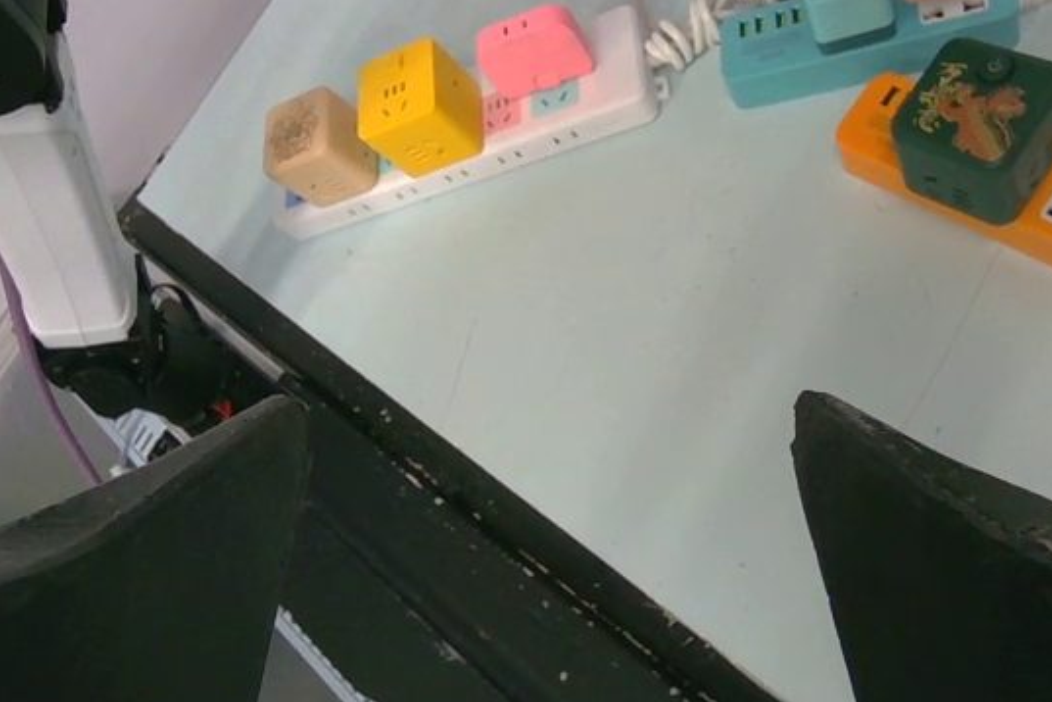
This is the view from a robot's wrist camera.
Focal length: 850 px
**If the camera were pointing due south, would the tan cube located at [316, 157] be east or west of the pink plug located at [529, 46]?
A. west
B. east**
B

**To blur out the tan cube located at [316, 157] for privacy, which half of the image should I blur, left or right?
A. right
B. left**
B

